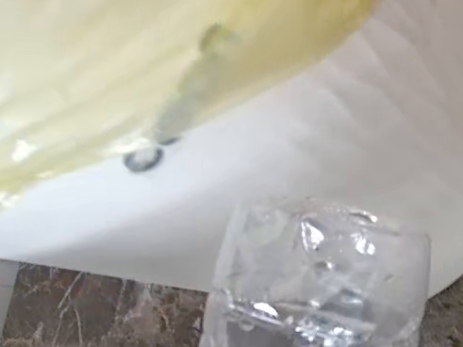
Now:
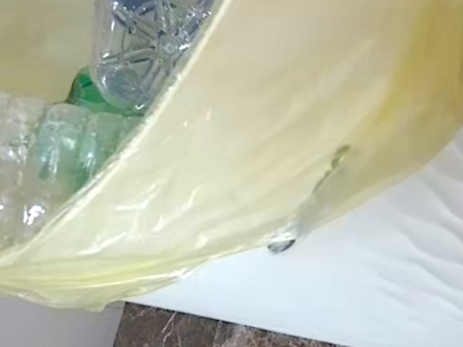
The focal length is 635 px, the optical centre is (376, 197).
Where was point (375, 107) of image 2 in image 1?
out of view
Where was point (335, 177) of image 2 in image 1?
[205, 68]
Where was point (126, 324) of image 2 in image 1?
[18, 303]
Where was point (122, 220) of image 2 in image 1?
out of view
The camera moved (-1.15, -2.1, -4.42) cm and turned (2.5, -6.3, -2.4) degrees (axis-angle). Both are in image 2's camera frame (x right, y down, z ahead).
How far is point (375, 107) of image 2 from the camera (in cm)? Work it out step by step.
In image 1: out of view, so can't triangulate
Depth ≈ 21.9 cm
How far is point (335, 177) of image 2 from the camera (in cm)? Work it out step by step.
In image 1: (205, 68)
Lens distortion: small, but non-square pixels can throw off triangulation
Depth ≈ 22.2 cm
